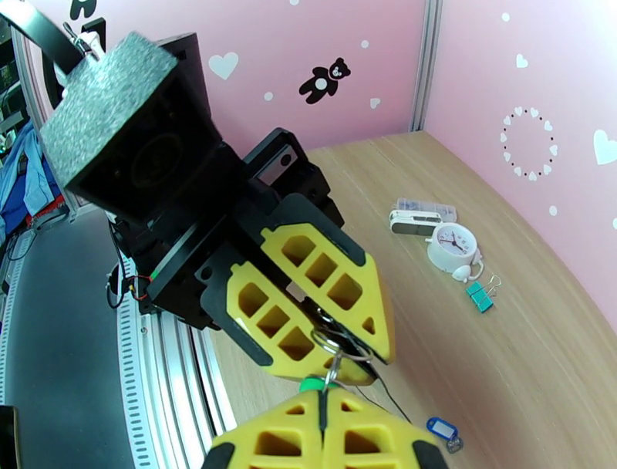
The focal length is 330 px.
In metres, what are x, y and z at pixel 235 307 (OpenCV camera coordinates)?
(-0.031, 0.023, 0.114)

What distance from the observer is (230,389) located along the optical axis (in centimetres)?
39.1

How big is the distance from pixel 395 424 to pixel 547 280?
0.632m

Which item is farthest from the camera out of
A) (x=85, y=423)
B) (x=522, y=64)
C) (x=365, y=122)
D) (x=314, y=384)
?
(x=365, y=122)

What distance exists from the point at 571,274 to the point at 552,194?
0.181 metres

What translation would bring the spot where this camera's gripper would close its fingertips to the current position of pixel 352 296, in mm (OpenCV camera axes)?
(10, -29, 29)

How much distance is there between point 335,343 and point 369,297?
0.020m

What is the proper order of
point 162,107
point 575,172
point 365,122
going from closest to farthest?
point 162,107
point 575,172
point 365,122

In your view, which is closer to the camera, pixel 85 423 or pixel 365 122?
pixel 85 423

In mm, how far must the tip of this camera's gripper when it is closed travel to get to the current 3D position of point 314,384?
13

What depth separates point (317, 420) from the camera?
7.2 centimetres

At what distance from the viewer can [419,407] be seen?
14.82 inches

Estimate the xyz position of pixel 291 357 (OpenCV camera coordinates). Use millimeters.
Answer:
(-10, 40, 108)

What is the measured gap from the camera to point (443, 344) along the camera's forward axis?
1.451ft

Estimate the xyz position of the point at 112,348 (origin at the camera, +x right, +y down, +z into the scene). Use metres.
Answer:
(-0.332, 0.168, 0.412)

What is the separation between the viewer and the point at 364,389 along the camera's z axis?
0.398m

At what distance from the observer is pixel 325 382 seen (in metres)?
0.102

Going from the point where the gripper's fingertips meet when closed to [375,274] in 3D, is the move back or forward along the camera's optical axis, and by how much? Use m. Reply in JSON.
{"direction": "forward", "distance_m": 0.023}

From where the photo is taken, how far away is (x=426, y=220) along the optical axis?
1.921 ft

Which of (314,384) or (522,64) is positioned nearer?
(314,384)

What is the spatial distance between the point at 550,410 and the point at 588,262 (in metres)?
0.337

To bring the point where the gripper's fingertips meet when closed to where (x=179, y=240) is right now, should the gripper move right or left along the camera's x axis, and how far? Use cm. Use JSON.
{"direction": "left", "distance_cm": 6.3}

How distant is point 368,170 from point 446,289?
1.151 ft

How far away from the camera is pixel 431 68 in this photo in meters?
0.794

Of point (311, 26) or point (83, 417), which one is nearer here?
point (83, 417)

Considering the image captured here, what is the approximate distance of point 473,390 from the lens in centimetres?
38.7

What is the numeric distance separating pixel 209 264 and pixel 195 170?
0.143 feet
